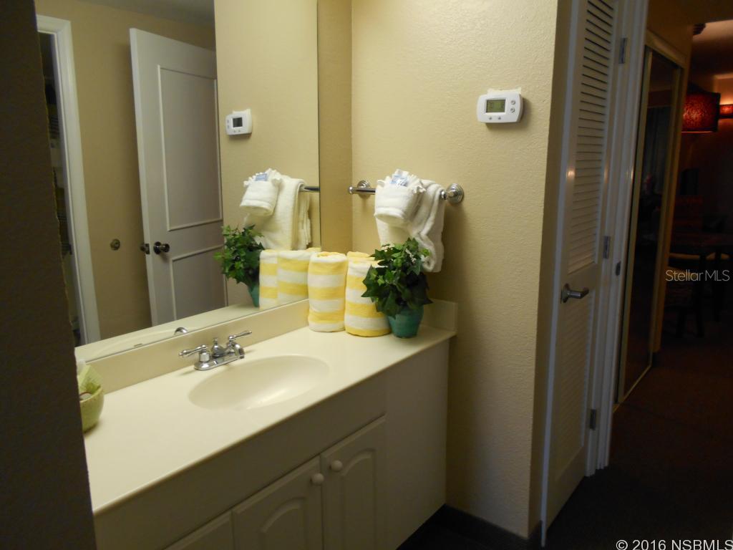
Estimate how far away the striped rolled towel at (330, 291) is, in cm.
210.9
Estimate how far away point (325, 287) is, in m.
2.038
